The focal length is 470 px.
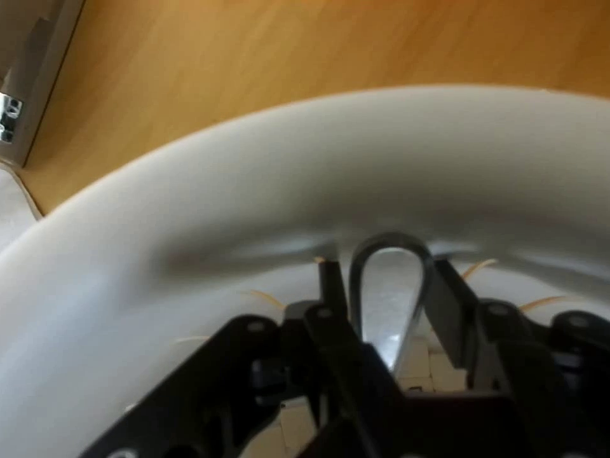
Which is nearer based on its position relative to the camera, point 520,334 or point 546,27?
point 520,334

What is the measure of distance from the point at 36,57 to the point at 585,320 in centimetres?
27.7

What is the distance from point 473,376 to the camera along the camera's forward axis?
0.417ft

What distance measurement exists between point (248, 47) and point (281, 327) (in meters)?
0.187

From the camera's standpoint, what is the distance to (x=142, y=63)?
267 millimetres

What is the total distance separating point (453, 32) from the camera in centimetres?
24.5

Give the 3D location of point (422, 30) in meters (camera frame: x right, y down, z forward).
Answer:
(0.062, -0.105, 0.248)

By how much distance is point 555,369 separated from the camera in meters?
0.095

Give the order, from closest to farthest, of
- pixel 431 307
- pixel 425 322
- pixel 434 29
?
1. pixel 431 307
2. pixel 425 322
3. pixel 434 29

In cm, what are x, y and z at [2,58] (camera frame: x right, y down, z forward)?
(-15.1, -8.5, 23.4)

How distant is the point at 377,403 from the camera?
0.085 m

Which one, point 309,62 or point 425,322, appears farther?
point 309,62

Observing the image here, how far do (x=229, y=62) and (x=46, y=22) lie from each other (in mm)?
98

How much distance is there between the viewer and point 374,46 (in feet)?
0.821

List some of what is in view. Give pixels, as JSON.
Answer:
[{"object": "silver spoon", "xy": [392, 287]}]

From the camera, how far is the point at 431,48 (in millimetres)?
246

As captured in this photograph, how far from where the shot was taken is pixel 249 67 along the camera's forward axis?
25.9 cm

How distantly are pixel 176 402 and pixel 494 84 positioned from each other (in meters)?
0.222
